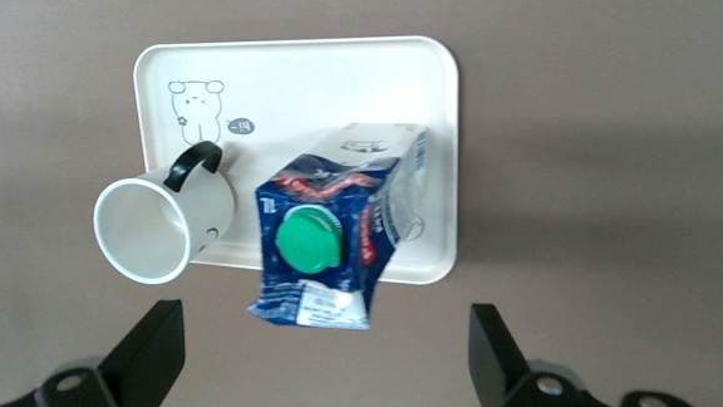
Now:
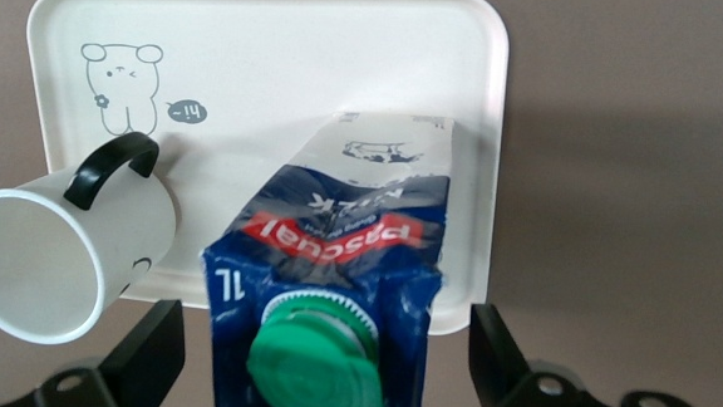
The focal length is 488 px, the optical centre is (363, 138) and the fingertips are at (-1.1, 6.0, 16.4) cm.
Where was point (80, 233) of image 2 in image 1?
[175, 206]
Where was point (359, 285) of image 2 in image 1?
[330, 202]
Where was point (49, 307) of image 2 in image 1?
[153, 259]
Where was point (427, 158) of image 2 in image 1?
[392, 148]
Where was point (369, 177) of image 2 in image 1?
[354, 160]
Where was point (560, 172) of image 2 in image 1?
[504, 163]
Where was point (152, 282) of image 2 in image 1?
[218, 251]
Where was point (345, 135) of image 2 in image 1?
[345, 136]
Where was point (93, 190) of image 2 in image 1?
[182, 179]
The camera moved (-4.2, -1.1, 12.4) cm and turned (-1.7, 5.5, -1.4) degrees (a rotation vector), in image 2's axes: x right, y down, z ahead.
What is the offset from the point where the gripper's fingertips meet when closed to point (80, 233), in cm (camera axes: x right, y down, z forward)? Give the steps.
Match in image 1: (175, 206)
Lens distortion: small
Corrected for the turn = (175, 206) rotated by (1.7, -5.5, 1.4) degrees = (118, 189)
Parallax in y = 189 - 233 = -44 px
Pixels from centre = 189 - 138 = 51 px
Depth = (focal length * move down - pixels from centre * move ahead) / parallax = (488 * (-1.1) - 51 * 12.4) / (-44) = (-536.8 - 632.4) / (-44) = -1169.2 / (-44) = 26.6 cm
Right of the camera ≈ -15.6 cm
Down from the camera ≈ 5.2 cm
Offset = (right, down, depth) - fingertips = (-15.6, 5.2, 26.6) - (-1.1, 6.0, 16.4) = (-14.5, -0.8, 10.2) cm
If I closed now, would that point be between the fingertips? no
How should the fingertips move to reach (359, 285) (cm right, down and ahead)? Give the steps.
Match in image 1: (330, 202)
Lens distortion: small
Corrected for the turn = (330, 202) rotated by (1.7, -5.5, 1.4) degrees = (281, 187)
Parallax in y = 187 - 285 = -98 px
Pixels from centre = 187 - 138 = 49 px
Depth = (focal length * move down - pixels from centre * move ahead) / parallax = (488 * (-1.1) - 49 * 12.4) / (-98) = (-536.8 - 607.6) / (-98) = -1144.4 / (-98) = 11.7 cm
Right of the camera = (x - centre x) * depth / focal length = (359 - 363) * 11.7 / 488 = -0.1 cm
Down from the camera = (y - centre y) * depth / focal length = (285 - 138) * 11.7 / 488 = 3.5 cm
Offset = (right, down, depth) - fingertips = (-0.1, 3.5, 11.7) - (-1.1, 6.0, 16.4) = (1.0, -2.5, -4.7) cm
If I closed now, would that point be between the fingertips? no
